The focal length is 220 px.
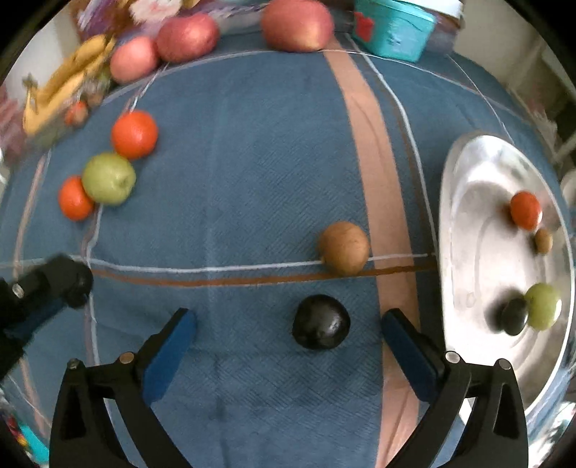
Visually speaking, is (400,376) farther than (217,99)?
No

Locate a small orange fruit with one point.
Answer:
(525, 211)

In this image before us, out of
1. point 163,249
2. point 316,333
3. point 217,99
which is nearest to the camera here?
point 316,333

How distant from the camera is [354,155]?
0.417ft

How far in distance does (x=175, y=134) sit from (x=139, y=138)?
30 millimetres

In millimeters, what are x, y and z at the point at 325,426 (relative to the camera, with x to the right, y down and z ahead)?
(22, 101, 93)

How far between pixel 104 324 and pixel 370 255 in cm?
18.0

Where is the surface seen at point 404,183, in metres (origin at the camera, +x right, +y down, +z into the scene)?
(0.075, -0.041, 0.123)

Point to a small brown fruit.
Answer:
[543,240]

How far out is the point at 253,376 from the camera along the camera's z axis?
102 mm

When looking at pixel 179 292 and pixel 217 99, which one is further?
pixel 217 99

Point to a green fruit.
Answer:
(543, 306)

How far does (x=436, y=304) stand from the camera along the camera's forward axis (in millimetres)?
108

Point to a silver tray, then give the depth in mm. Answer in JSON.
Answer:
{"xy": [468, 234], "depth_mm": 116}

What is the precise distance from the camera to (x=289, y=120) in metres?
0.135

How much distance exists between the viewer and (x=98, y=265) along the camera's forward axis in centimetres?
11.7

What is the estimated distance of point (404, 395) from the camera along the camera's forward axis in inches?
3.75

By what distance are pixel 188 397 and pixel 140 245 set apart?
9.9 centimetres

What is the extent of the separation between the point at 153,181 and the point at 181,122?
0.179 ft

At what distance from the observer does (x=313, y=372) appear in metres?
0.102

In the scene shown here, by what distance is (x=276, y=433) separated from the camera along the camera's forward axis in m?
0.093

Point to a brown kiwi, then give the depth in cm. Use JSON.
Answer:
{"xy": [343, 248], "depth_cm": 9.6}
